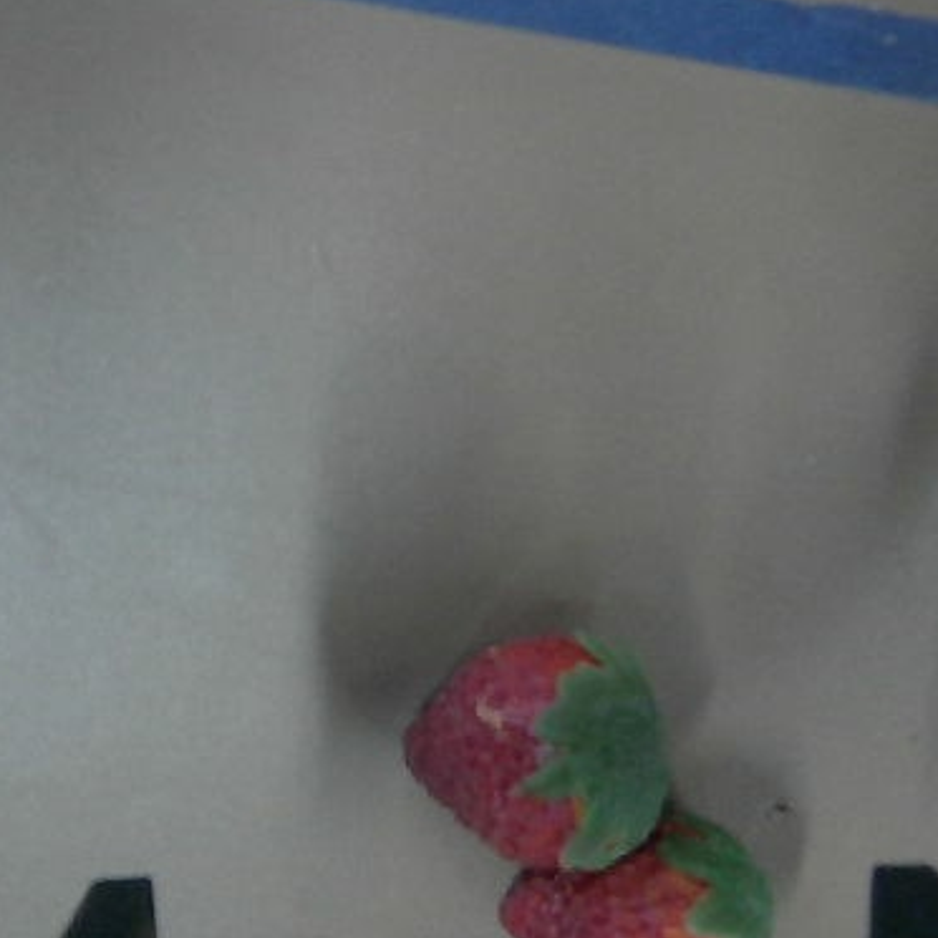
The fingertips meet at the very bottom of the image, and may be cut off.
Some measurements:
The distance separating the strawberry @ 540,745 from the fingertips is 0.027 meters.
